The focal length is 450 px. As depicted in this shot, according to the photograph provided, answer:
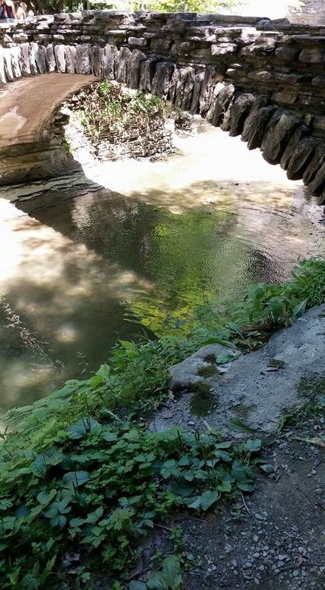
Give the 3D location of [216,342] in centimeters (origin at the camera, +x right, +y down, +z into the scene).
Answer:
(39, 34, 324)

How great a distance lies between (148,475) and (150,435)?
25 cm

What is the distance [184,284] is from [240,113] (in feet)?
9.53

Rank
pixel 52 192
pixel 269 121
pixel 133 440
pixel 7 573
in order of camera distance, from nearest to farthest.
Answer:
pixel 7 573 → pixel 133 440 → pixel 269 121 → pixel 52 192

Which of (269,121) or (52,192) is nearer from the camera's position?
(269,121)

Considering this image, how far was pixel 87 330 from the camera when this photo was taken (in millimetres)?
5645

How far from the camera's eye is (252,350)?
3.08 metres

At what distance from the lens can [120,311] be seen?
19.8 ft

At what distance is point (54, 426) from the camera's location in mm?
2471

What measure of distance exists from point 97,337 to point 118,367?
2392 millimetres

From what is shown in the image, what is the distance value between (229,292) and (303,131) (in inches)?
115

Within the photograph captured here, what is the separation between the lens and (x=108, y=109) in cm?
1206

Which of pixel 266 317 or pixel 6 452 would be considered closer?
pixel 6 452

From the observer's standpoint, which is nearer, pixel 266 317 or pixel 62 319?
pixel 266 317

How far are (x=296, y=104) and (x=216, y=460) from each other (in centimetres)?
305

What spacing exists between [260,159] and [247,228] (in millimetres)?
3989

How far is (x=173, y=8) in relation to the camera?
40.1 ft

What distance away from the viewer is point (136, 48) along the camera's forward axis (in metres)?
5.96

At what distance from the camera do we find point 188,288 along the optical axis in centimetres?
649

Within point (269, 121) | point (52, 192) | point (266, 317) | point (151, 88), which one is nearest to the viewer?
point (266, 317)

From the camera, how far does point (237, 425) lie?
7.43ft

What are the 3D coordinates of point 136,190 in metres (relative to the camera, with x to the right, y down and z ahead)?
(-0.60, -2.40, 10.17)

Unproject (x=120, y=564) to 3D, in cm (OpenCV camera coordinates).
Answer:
(-16, 100, 165)
